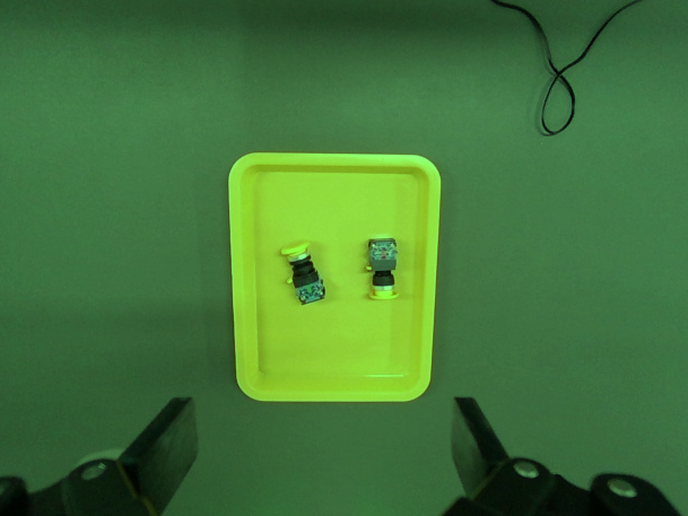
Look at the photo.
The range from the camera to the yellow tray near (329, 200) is 57.6 cm.
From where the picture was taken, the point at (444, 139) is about 56.4 cm away.
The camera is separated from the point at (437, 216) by 55.6 cm.
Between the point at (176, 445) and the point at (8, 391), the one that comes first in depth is the point at (176, 445).
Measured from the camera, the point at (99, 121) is 55.6 cm away.
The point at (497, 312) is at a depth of 60.8 cm.
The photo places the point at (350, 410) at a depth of 63.5 cm.
